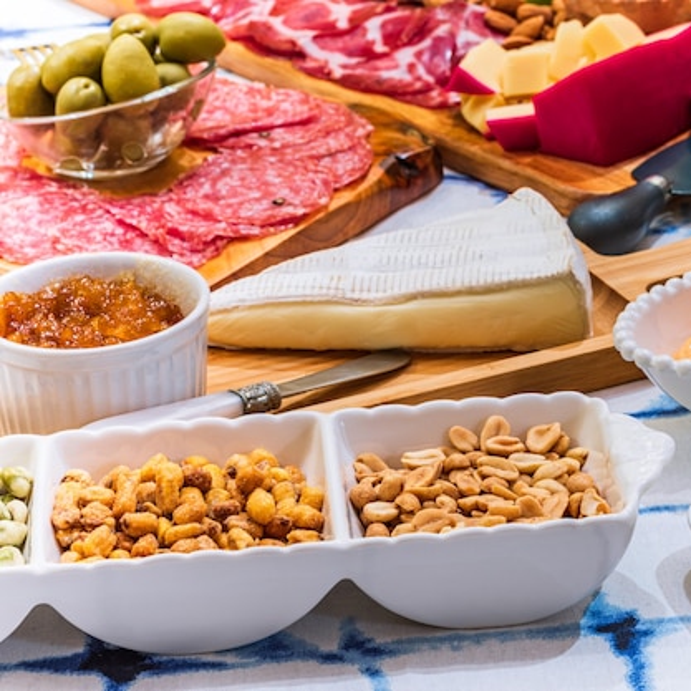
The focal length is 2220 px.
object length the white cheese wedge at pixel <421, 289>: 15.9 cm
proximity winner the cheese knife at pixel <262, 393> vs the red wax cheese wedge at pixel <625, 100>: the cheese knife
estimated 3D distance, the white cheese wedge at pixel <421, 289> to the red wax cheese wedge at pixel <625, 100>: 22.5 cm
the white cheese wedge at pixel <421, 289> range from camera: 91.9 cm
